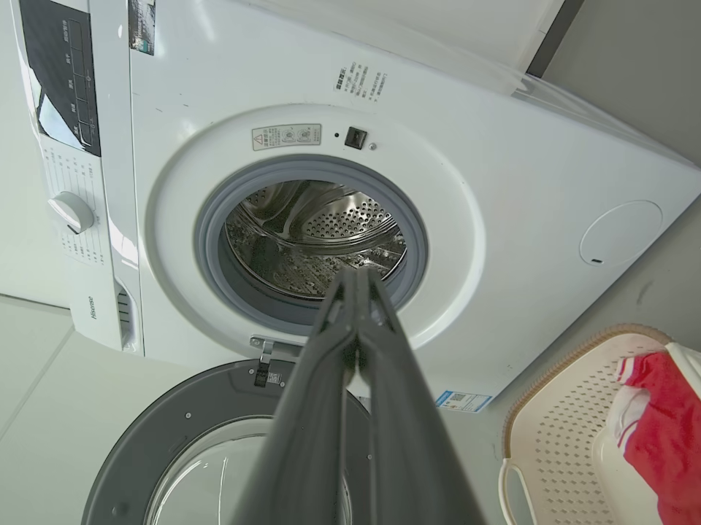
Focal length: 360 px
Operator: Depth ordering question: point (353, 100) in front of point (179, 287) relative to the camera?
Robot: yes
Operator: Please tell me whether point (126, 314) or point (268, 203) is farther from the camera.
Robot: point (268, 203)
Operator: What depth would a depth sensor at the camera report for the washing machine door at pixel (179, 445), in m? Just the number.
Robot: 0.550
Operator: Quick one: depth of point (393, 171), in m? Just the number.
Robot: 0.450
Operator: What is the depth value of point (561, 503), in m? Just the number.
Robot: 0.493
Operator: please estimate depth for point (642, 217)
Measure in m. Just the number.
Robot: 0.474
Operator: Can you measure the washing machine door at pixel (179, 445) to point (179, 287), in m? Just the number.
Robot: 0.243
